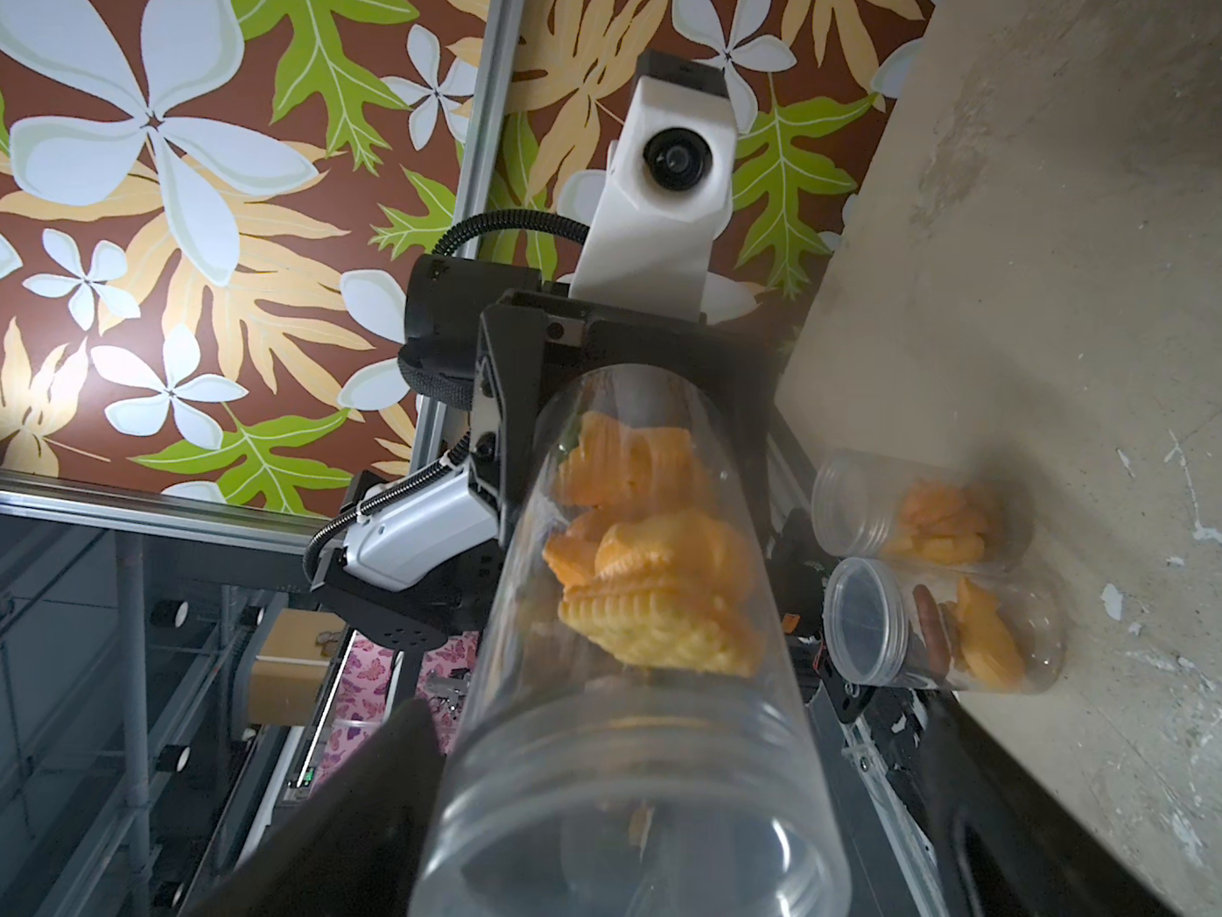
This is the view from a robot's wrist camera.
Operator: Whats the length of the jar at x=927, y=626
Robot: I'd guess 141 mm.
